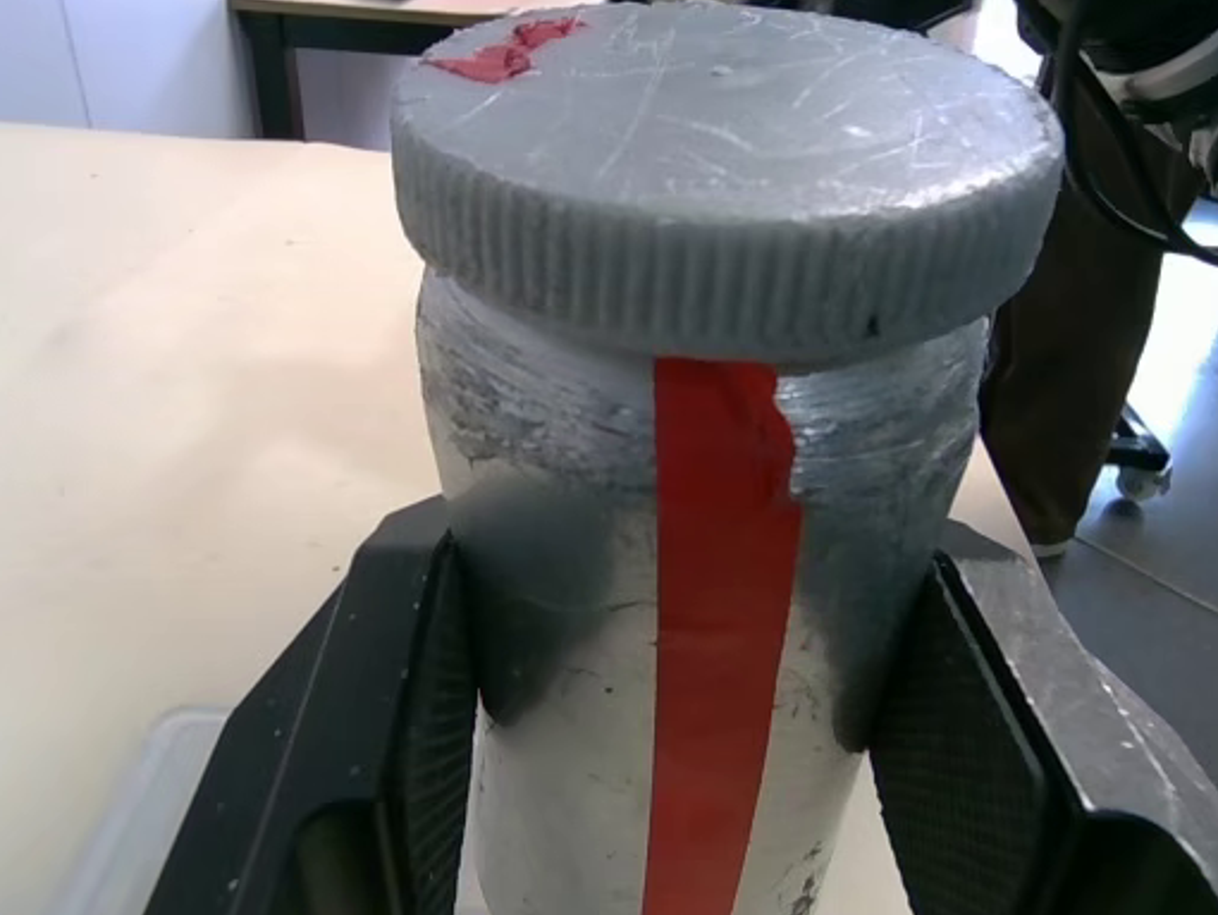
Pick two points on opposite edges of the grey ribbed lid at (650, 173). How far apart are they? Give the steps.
Actual size ≈ 4.4 cm
Edges: (394, 148), (1050, 214)
Apparent size = √((1050 − 394)² + (214 − 148)²) = 659 px
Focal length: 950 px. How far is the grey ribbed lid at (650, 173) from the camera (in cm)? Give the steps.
Distance from the camera = focal length × actual size ÷ apparent size = 950 × 4.4 ÷ 659 = 6.3 cm
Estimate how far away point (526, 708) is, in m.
0.08
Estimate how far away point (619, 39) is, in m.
0.08
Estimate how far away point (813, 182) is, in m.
0.06
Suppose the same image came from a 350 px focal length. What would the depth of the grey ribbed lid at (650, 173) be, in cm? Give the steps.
Distance from the camera = focal length × actual size ÷ apparent size = 350 × 4.4 ÷ 659 = 2.3 cm
